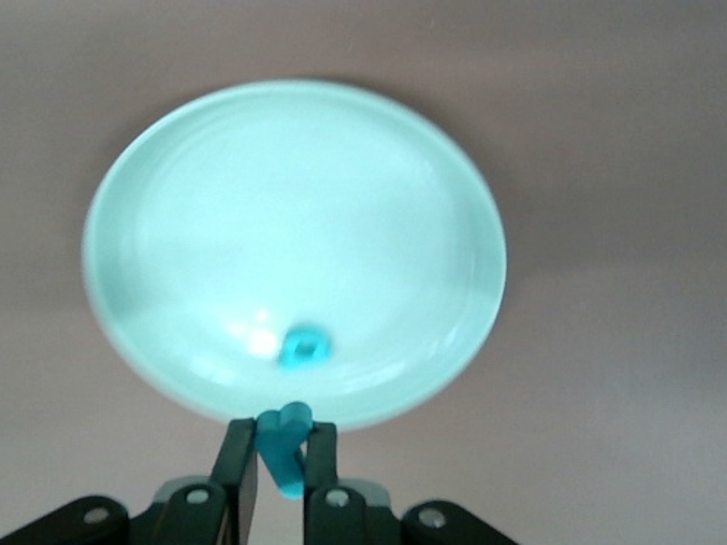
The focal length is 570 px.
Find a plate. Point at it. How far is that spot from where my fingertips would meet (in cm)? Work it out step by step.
Where the fingertips would meet: pixel (284, 456), depth: about 16.4 cm
Plate: pixel (294, 243), depth: about 28.5 cm
Forward = object depth - fingertip depth = 28.5 - 16.4 = 12.1 cm
Right of the fingertips: about -0.3 cm
Down from the fingertips: about -6.3 cm
Total distance = sqrt(forward^2 + right^2 + down^2) = sqrt(12.1^2 + (-0.3)^2 + (-6.3)^2) = 13.6 cm
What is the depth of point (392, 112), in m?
0.23
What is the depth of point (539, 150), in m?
0.26
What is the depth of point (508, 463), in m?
0.38
